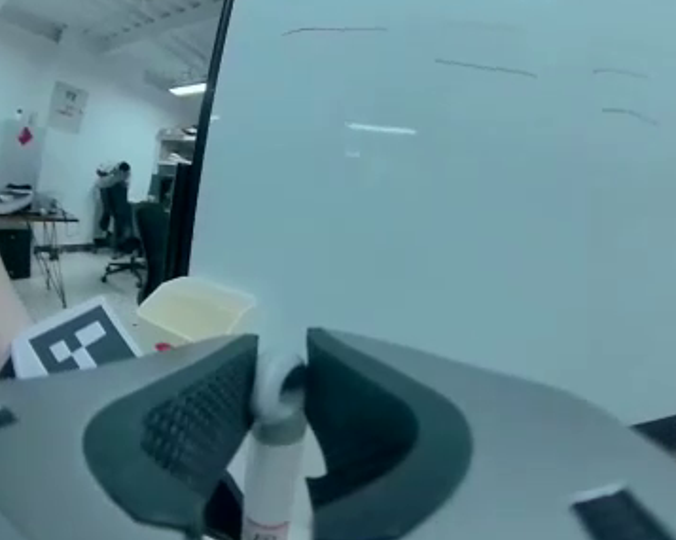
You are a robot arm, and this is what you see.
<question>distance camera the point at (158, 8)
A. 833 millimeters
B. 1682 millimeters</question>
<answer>B</answer>
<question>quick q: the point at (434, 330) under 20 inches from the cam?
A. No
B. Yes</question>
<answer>B</answer>
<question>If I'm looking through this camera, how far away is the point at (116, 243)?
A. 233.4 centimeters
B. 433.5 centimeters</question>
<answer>A</answer>
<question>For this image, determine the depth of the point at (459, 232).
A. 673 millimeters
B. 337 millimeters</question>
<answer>B</answer>
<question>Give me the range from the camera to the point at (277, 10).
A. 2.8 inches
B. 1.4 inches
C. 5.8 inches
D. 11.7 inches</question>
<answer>D</answer>
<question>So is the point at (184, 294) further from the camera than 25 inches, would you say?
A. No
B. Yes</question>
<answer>A</answer>
